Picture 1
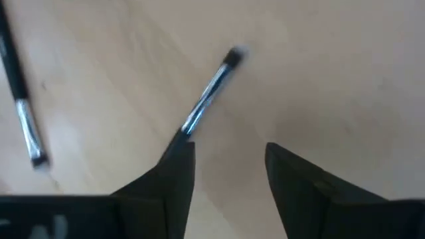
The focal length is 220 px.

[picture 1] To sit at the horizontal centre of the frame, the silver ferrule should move right.
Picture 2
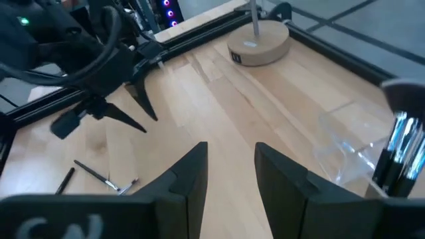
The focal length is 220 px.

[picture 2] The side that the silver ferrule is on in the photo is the right.
